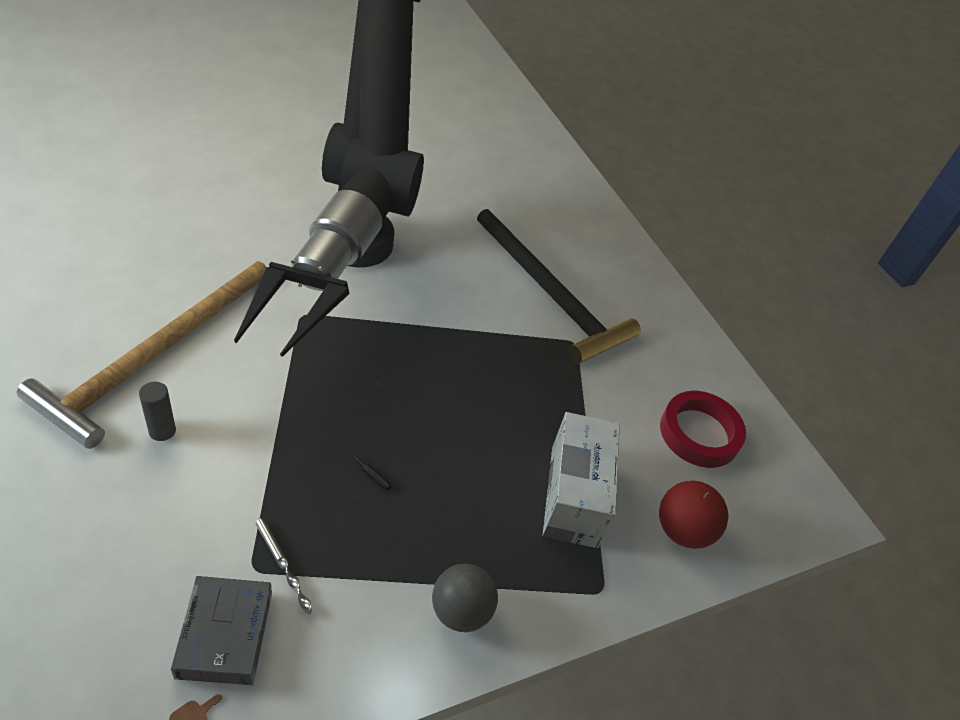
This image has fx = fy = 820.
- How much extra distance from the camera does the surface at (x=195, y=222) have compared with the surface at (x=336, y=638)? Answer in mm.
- From the camera, the surface at (x=195, y=222) is more distant than the surface at (x=336, y=638) by 364 millimetres.
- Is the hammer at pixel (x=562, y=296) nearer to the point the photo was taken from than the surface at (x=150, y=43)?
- Yep.
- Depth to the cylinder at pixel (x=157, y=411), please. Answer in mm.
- The camera sees the cylinder at pixel (x=157, y=411) at a depth of 887 millimetres.
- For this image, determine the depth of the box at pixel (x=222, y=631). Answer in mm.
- The estimated depth of the box at pixel (x=222, y=631) from the camera is 771 millimetres.
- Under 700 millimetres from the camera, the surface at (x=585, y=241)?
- Nope.
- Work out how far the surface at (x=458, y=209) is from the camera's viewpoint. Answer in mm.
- The depth at the surface at (x=458, y=209) is 1286 millimetres.
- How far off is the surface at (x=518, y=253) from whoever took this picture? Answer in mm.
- Along the camera's viewing axis, the surface at (x=518, y=253) is 1203 millimetres out.
